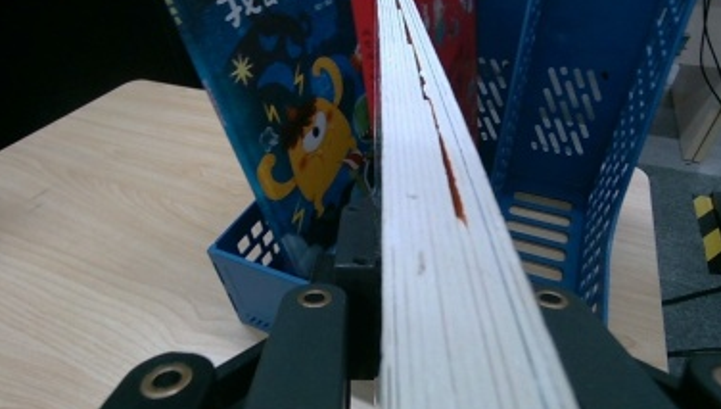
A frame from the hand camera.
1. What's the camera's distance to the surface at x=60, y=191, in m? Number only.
0.505
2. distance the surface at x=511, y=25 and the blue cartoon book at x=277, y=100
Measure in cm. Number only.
21.3
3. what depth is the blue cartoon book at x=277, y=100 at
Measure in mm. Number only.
280
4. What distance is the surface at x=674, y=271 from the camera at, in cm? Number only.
106.7
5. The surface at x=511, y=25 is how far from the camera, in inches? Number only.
13.7
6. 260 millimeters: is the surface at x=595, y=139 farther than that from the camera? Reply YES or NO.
YES
